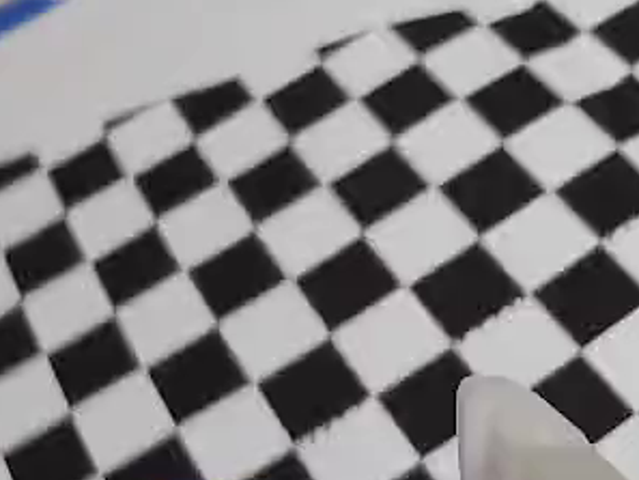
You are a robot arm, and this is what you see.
closer one? point (196, 429) / point (171, 65)
Reply in plain English.
Answer: Of point (196, 429) and point (171, 65), the one in front from the camera's view is point (196, 429).
Please tell me the depth of point (74, 382) as seen from the camera. I need it in m. Reply in plain English.
Answer: The estimated depth of point (74, 382) from the camera is 0.283m.
I need to know: is point (46, 289) nearer the camera than point (158, 1) is? Answer yes or no.
Answer: Yes
What's the depth of point (128, 138) in this frame, in m? Reply in plain English.
Answer: Seen from the camera, point (128, 138) lies at a depth of 0.334m.
Quick one: depth of point (612, 85), in m? Reply in plain English.
Answer: In camera coordinates, point (612, 85) has a depth of 0.296m.
Give an estimate of the distance between point (128, 138) and point (612, 85). I need it in m. Reply in plain English.
Answer: Measured in 3D, the distance from point (128, 138) to point (612, 85) is 0.136m.
